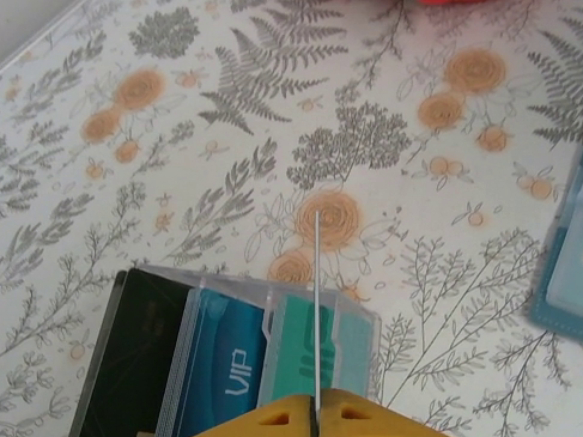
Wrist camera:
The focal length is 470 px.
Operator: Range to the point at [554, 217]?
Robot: 26.7 centimetres.
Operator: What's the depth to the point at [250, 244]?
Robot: 29.8 centimetres.
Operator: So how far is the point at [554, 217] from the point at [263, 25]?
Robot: 25.9 centimetres.
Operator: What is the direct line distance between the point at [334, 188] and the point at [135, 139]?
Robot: 15.8 centimetres.
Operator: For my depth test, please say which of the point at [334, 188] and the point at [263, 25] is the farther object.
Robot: The point at [263, 25].
